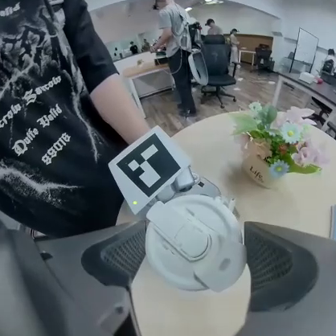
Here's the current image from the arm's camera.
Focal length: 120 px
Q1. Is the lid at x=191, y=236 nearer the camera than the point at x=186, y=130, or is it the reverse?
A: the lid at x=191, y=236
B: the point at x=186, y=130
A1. A

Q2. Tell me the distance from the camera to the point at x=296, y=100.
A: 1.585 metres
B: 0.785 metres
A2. A

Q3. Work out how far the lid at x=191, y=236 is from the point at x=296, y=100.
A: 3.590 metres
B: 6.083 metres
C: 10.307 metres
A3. A

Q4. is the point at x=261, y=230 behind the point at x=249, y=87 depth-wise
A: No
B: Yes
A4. A

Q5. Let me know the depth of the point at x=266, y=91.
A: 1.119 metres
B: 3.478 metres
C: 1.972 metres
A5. C

